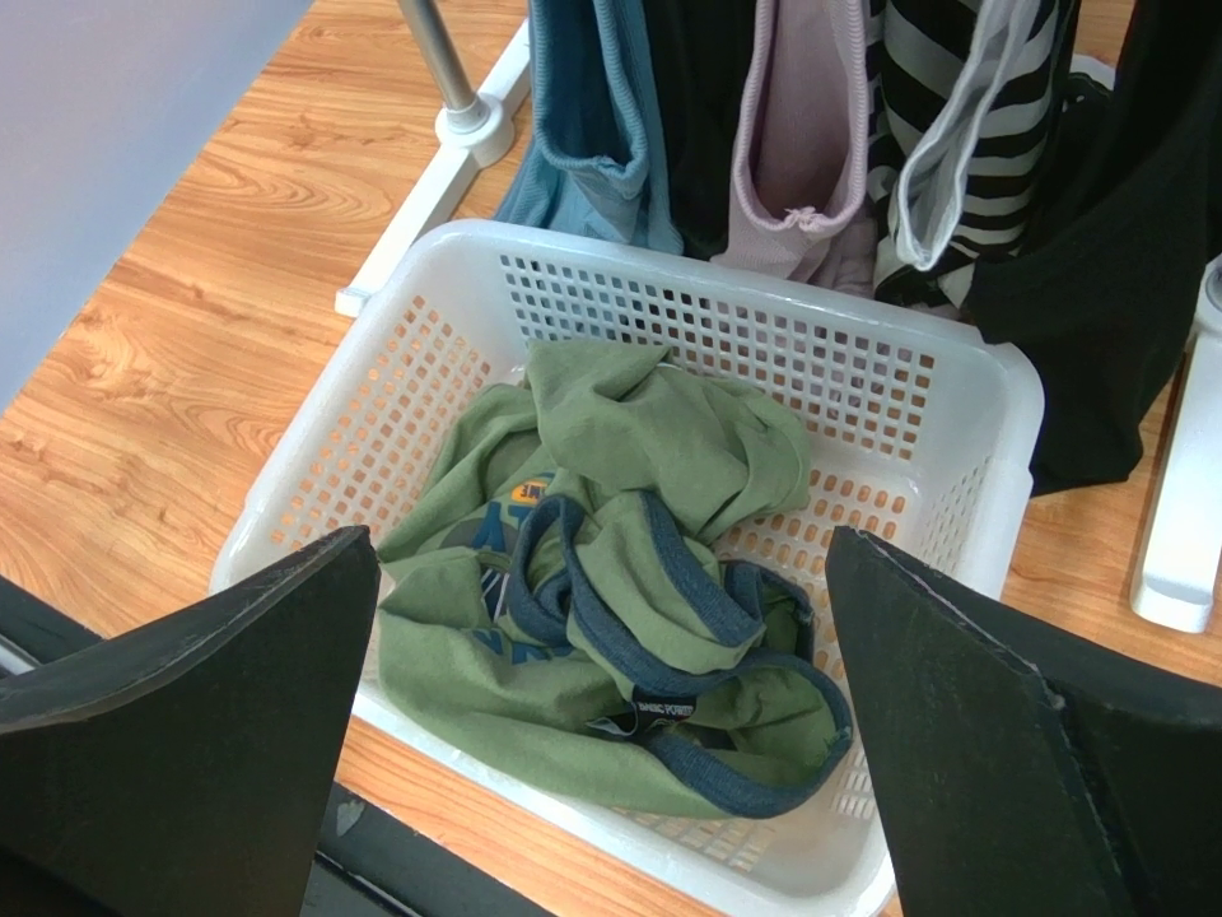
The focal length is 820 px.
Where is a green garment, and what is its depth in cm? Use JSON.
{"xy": [593, 653], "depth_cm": 36.3}
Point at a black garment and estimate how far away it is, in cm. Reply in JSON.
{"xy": [700, 78], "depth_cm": 30.7}
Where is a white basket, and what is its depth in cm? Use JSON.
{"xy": [915, 399], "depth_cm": 40.3}
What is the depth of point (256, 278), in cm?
66.2
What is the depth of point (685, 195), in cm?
34.6
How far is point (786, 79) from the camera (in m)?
0.258
